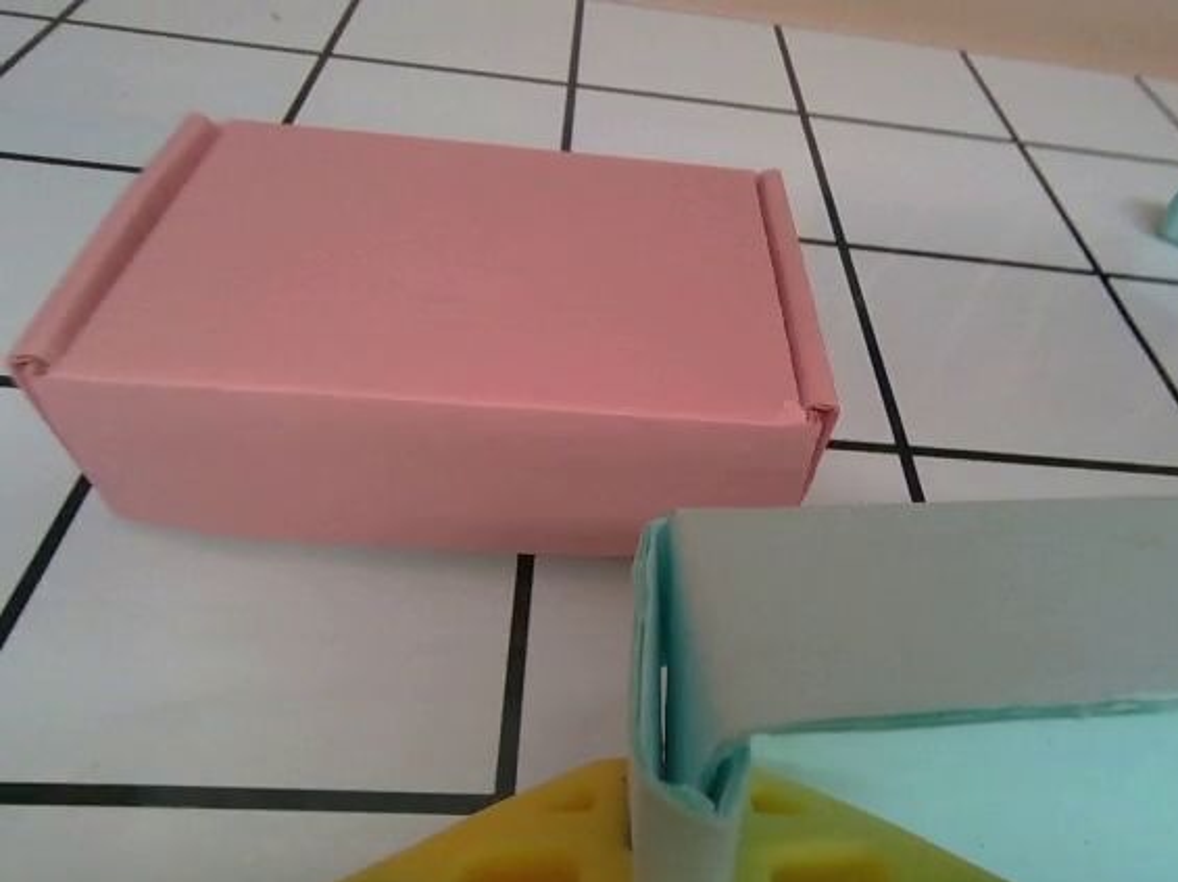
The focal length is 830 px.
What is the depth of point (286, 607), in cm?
17.1
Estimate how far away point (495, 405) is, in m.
0.156
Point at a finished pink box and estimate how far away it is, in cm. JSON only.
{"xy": [359, 338], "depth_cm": 16.3}
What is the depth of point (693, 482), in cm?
17.2
